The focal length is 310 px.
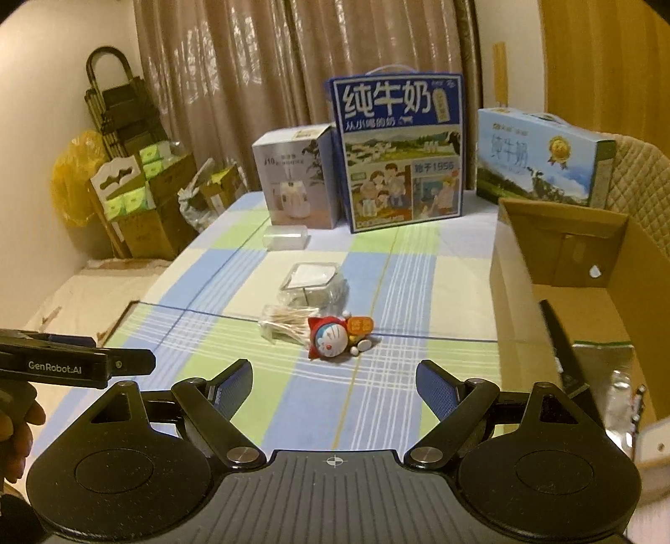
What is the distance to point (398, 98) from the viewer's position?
0.414 meters

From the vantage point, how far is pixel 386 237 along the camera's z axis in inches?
20.97

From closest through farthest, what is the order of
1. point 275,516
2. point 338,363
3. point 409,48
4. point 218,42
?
point 275,516, point 338,363, point 409,48, point 218,42

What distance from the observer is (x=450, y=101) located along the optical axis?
0.420m

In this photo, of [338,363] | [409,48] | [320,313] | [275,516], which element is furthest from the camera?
[409,48]

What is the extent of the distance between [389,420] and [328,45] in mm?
1538

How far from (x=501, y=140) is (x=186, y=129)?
5.707 feet

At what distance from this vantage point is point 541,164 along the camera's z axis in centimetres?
43.3

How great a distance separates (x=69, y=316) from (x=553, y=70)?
1.738 meters

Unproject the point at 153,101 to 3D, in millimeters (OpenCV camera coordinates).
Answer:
(-1159, -1200, 1501)

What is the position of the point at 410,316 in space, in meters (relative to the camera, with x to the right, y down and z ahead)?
(0.094, 0.033, 0.382)

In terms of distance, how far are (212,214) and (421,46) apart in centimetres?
115.4

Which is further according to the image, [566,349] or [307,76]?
[307,76]

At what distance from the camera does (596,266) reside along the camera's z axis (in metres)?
0.332

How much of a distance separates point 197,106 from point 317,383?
1.767 meters

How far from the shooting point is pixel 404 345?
0.348 m

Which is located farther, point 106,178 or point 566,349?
point 106,178

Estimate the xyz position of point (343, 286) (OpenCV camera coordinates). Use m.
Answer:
(0.012, -0.004, 0.425)

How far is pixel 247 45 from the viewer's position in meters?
1.176

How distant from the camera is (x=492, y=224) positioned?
0.522m

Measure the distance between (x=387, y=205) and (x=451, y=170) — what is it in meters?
0.133

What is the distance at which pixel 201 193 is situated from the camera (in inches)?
45.64
